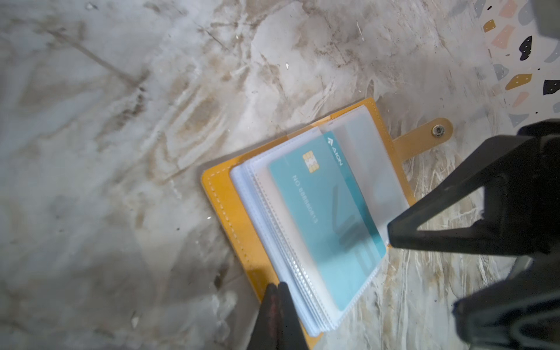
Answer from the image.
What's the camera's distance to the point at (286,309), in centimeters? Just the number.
7.5

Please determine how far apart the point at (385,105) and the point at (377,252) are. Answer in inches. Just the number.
5.3

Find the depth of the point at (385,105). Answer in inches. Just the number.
7.5

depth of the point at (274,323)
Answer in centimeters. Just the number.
7.0

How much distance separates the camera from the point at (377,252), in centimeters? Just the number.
13.3

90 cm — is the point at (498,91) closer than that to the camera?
yep

